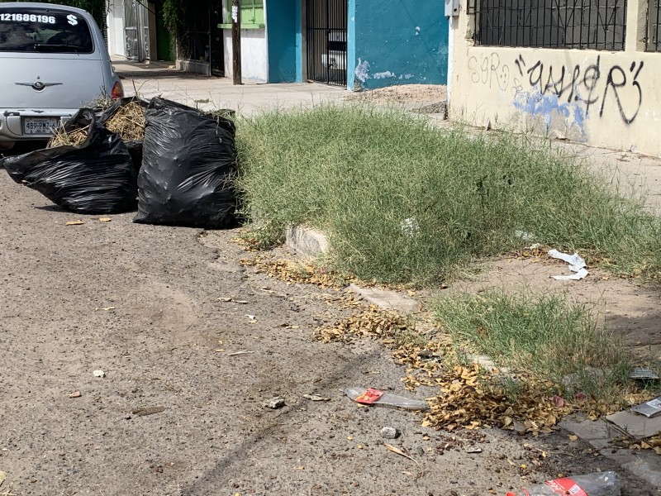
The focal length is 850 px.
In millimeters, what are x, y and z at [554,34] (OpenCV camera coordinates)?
(3675, -3499, 13945)

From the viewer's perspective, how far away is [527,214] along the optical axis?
6145mm

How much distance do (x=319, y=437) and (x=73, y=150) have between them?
4.78m

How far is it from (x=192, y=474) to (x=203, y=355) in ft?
4.07

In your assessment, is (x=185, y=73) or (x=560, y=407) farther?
(x=185, y=73)

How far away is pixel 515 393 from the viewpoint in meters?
3.72

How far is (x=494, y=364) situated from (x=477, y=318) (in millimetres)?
452

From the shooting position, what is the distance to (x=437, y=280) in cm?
541

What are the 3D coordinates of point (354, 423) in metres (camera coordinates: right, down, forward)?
(0.10, 0.75, 3.65)

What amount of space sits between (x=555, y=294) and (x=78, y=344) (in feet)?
8.78

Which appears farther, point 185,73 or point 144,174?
point 185,73

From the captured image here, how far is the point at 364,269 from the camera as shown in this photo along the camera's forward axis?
5555 mm

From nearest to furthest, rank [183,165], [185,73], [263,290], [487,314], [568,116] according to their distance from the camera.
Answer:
1. [487,314]
2. [263,290]
3. [183,165]
4. [568,116]
5. [185,73]

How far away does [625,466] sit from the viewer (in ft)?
10.5

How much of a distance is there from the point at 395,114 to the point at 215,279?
3.94m

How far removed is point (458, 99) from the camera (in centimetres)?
1238

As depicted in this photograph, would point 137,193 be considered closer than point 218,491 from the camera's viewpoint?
No

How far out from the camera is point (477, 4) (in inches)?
468

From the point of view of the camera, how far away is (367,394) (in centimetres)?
390

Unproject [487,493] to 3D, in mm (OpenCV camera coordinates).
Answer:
(567, 887, 3080)

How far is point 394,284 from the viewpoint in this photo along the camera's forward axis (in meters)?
5.43

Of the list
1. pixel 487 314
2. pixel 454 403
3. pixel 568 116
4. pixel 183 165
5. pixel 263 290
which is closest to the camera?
pixel 454 403

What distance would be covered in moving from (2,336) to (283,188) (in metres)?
2.74
